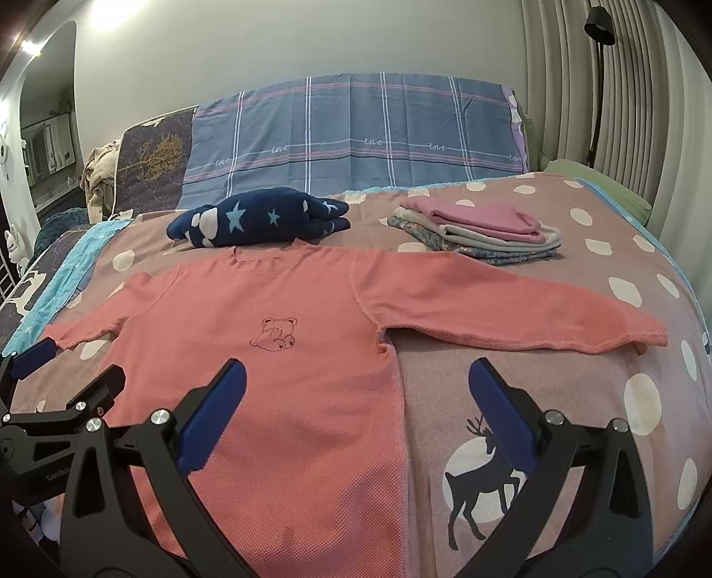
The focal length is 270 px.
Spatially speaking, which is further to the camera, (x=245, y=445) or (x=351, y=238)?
(x=351, y=238)

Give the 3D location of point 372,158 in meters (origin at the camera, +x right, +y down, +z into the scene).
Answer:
(0.057, -0.442, 0.909)

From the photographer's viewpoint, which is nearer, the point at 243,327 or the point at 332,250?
the point at 243,327

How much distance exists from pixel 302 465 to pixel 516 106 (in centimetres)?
141.5

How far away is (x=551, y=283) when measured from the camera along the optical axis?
0.944 feet

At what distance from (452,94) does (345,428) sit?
48.01 inches

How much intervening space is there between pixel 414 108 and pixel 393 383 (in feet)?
3.458

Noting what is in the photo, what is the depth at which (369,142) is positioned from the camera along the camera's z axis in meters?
0.912

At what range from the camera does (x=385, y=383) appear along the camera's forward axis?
0.220 metres

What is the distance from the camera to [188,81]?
858mm

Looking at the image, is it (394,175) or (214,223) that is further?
(394,175)

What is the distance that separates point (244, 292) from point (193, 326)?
0.272 feet

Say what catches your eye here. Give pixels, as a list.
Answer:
- black floor lamp (599, 67)

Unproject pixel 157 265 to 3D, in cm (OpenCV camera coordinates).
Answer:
(-39.9, -3.5, 44.2)

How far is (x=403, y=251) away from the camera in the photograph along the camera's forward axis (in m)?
0.375

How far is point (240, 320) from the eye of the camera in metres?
0.298

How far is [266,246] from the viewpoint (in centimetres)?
44.5

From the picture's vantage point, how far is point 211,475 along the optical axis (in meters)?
0.145
